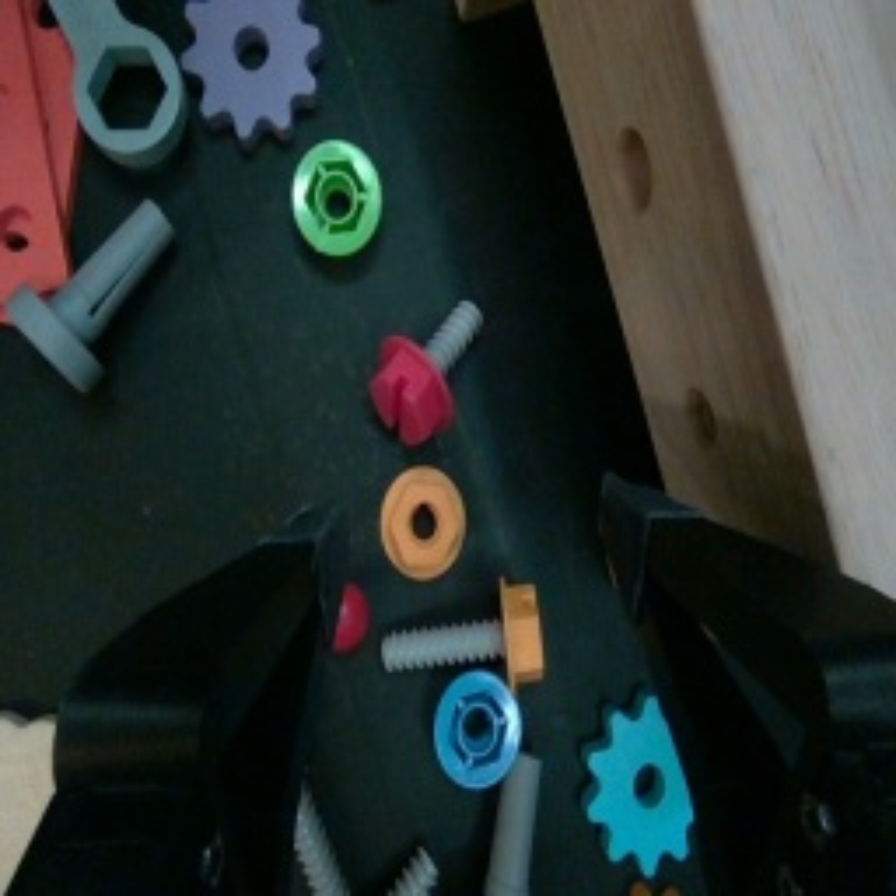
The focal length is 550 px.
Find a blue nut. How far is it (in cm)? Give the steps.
Position in the image: (477, 729)
Edges: (435, 731), (519, 731)
Size in the image = 519 - 435 = 84 px
True size ≈ 3.3 cm
Depth = focal length × true size / size in the image = 550 × 3.3 / 84 = 21.6 cm
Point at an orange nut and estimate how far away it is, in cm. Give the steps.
Position in the image: (421, 519)
Edges: (383, 523), (463, 523)
Size in the image = 463 - 383 = 80 px
True size ≈ 3.2 cm
Depth = focal length × true size / size in the image = 550 × 3.2 / 80 = 22.0 cm
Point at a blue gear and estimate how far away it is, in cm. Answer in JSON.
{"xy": [638, 796], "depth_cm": 23.1}
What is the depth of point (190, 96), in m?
0.221
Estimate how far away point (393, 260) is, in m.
0.229
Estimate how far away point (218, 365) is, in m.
0.219
